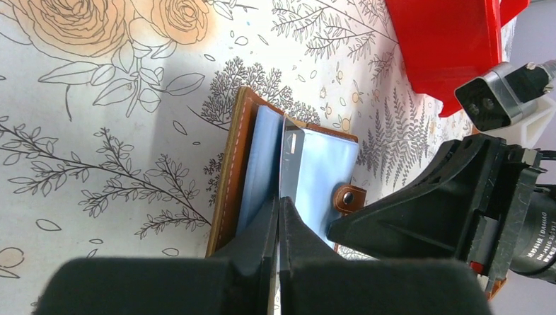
Input: The surface at <533, 284> vs the surface at <56, 184>: is the first one farther from the camera? Answer yes or no.
Output: yes
Input: The surface at <10, 158> vs the surface at <194, 225>: is the first one farther from the camera? Answer yes or no.
Output: no
Input: The surface at <293, 108> vs the surface at <189, 181>: is the first one farther from the camera? Answer yes or no.
Output: yes
